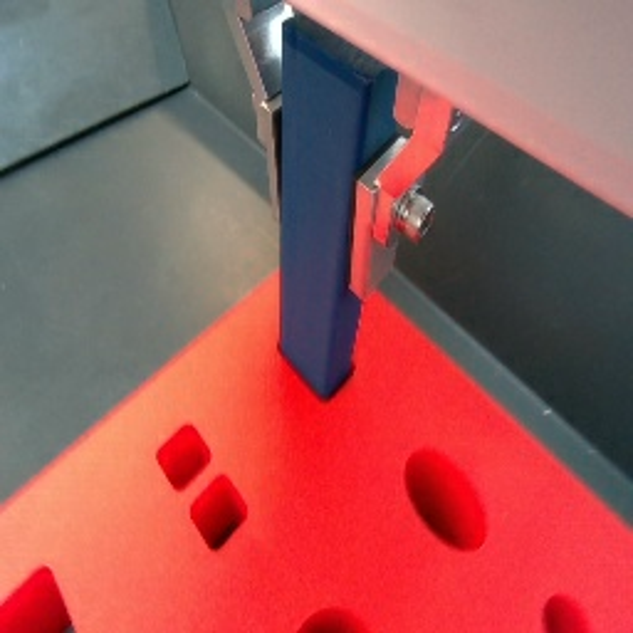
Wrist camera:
<question>Which has more distance from the camera: the point at (302, 70) or the point at (208, 495)?
Options: the point at (208, 495) | the point at (302, 70)</question>
<answer>the point at (208, 495)</answer>
<question>From where this photo was taken, how far away is the point at (295, 161)?
Options: 40.2 cm | 12.8 cm | 22.7 cm | 7.2 cm</question>
<answer>12.8 cm</answer>
<question>Could you estimate how far the point at (122, 241) is from the camera?
Options: 73.9 cm | 117.1 cm | 46.7 cm | 29.5 cm</question>
<answer>29.5 cm</answer>
<question>How far away does the point at (498, 500) sit from the point where this was shot?
Options: 16.4 cm | 10.9 cm | 7.2 cm | 4.7 cm</question>
<answer>16.4 cm</answer>
<question>What's the camera's distance to the point at (359, 142)?
Options: 6.3 cm | 10.9 cm | 2.1 cm | 3.7 cm</question>
<answer>10.9 cm</answer>
